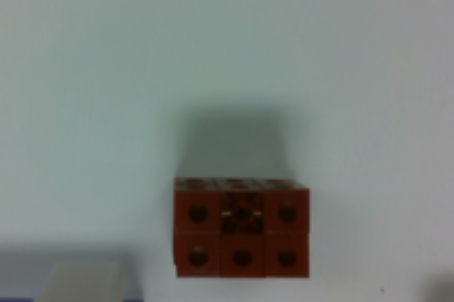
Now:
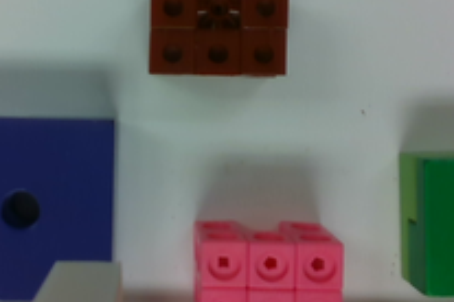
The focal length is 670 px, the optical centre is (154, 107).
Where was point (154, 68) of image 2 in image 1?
[181, 272]
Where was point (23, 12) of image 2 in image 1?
[49, 198]
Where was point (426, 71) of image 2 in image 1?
[442, 249]
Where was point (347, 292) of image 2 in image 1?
out of view
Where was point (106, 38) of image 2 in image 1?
[130, 221]
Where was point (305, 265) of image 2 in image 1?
out of view
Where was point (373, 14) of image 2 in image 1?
[390, 195]
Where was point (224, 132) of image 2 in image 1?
out of view
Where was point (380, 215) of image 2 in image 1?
out of view
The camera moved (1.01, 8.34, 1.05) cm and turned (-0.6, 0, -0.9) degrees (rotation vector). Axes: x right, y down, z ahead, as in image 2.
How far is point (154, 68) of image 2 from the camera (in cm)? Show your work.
Match in image 1: (181, 272)
Lens distortion: small
Without the rotation = (181, 272) rotated by (0.6, 0, 0.9) degrees = (178, 265)
Disparity in y = 265 - 68 = 197 px
Pixels from centre = 265 - 107 = 158 px
Depth = (focal length * move down - pixels from centre * move ahead) / disparity = (670 * 8.34 - 158 * 1.05) / 197 = (5587.8 - 165.9) / 197 = 5421.9 / 197 = 27.5 cm
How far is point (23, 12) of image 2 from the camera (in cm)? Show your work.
Match in image 1: (49, 198)
Lens distortion: small
Without the rotation = (49, 198) rotated by (0.6, 0, 0.9) degrees = (48, 189)
Disparity in y = 189 - 12 = 177 px
Pixels from centre = 189 - 107 = 82 px
Depth = (focal length * move down - pixels from centre * move ahead) / disparity = (670 * 8.34 - 82 * 1.05) / 177 = (5587.8 - 86.1) / 177 = 5501.7 / 177 = 31.1 cm
